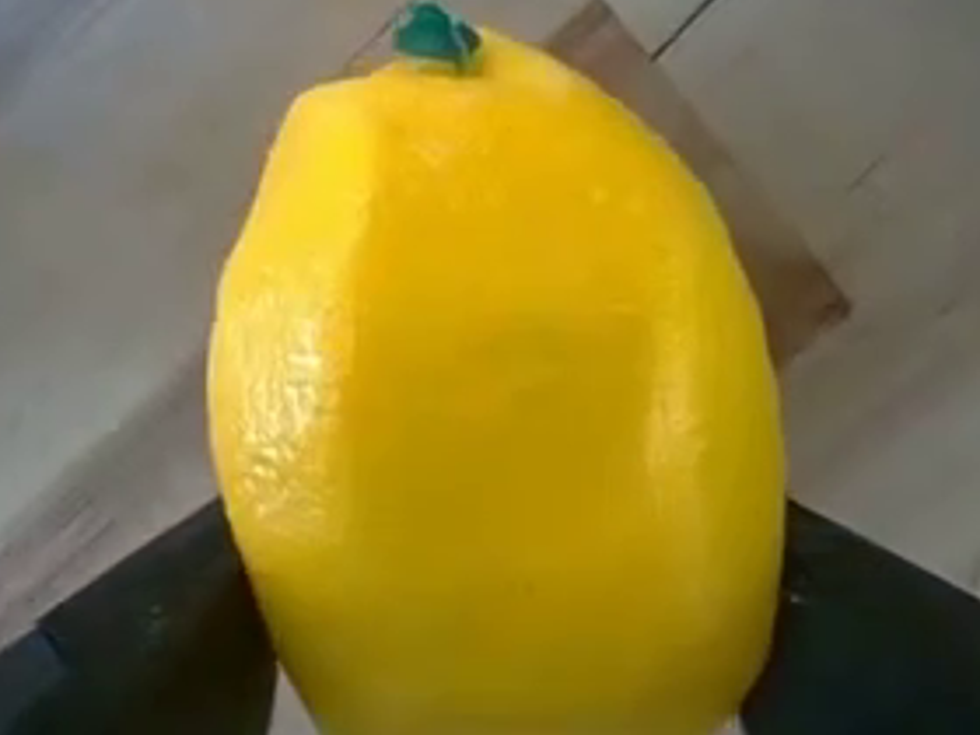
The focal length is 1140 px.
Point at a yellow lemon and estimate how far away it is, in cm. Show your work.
Location: (505, 463)
Edges: (211, 402), (775, 402)
Span in pixels = 775 − 211 = 564 px
Physical span ≈ 4.1 cm
Distance = focal length × physical span ÷ span in pixels = 1140 × 4.1 ÷ 564 = 8.3 cm
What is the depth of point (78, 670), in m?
0.067
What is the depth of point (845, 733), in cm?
7.9
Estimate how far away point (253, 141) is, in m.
0.117
